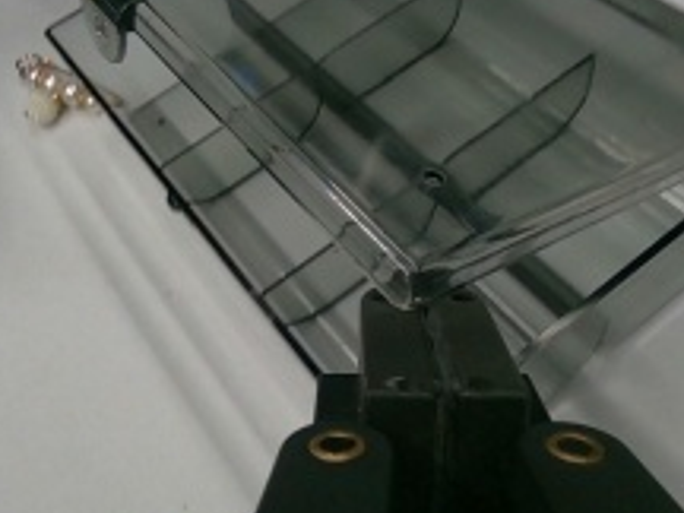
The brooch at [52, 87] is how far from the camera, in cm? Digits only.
27.1
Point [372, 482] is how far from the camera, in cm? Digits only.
6.4
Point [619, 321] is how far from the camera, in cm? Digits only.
16.5
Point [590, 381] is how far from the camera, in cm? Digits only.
17.5
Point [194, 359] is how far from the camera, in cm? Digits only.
20.0
